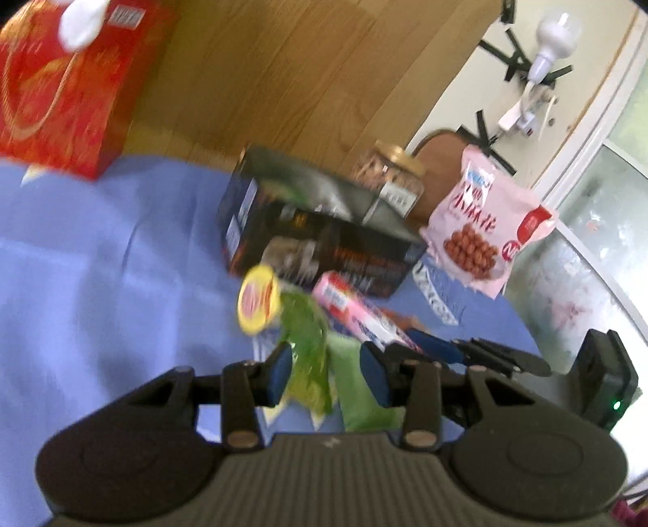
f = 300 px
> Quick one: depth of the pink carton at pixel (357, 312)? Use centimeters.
26.2 centimeters
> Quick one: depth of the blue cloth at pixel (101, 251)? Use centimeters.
18.0 centimeters
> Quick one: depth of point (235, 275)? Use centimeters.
25.3 centimeters
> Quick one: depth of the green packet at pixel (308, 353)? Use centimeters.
20.3 centimeters
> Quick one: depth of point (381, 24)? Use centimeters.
30.5 centimeters
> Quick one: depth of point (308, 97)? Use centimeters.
37.3 centimeters
